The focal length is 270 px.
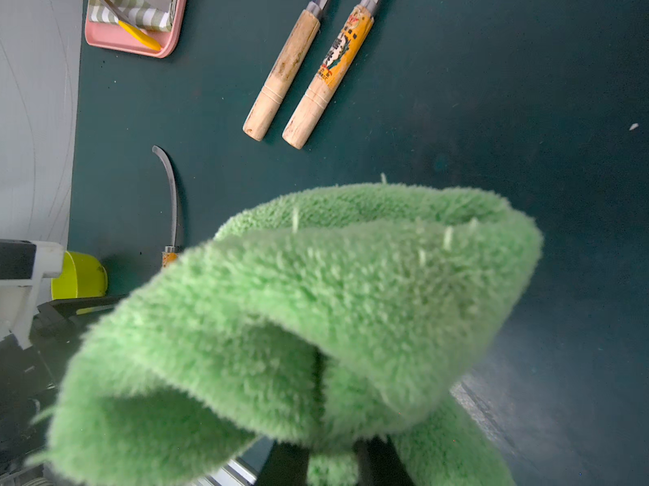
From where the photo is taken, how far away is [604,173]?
0.580 feet

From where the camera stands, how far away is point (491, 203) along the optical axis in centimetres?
7.1

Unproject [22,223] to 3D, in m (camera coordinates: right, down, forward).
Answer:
(-0.619, -0.038, 0.559)

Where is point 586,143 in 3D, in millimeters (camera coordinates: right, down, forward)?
(175, -62, 182)

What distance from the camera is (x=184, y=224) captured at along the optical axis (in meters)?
0.390

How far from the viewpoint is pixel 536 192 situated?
0.194 meters

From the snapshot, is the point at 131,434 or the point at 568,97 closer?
the point at 131,434

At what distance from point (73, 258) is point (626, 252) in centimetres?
69.0

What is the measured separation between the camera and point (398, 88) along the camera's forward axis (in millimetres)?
243

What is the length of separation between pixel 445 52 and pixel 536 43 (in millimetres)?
62

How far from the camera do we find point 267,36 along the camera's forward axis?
316mm

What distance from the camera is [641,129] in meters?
0.169

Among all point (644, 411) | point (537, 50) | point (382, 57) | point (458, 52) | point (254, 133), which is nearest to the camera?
point (644, 411)

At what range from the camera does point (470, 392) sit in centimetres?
21.3

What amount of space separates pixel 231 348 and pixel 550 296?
0.221 m

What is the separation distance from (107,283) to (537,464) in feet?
2.064

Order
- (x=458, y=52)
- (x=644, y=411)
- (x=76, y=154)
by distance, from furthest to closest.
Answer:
1. (x=76, y=154)
2. (x=458, y=52)
3. (x=644, y=411)

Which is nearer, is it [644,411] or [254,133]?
[644,411]

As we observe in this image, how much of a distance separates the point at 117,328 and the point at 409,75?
0.265 meters

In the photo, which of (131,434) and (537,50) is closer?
(131,434)

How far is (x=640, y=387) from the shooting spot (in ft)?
0.552

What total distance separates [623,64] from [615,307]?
0.146 m

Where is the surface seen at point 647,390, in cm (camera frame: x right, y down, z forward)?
(19.6, 8.4, 16.7)
